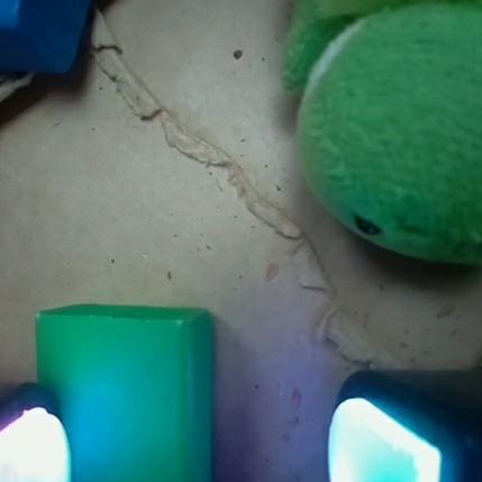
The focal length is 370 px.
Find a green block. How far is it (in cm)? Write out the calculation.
Pixel: (128, 370)
Opposite edges: (63, 421), (210, 421)
Apparent size = 210 - 63 = 147 px
Physical size ≈ 2.8 cm
Depth = focal length · physical size / apparent size = 370 · 2.8 / 147 = 7.0 cm
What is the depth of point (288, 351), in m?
0.072
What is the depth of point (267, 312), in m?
0.073
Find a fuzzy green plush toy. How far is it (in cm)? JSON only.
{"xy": [429, 128], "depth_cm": 3.5}
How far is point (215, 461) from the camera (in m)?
0.075
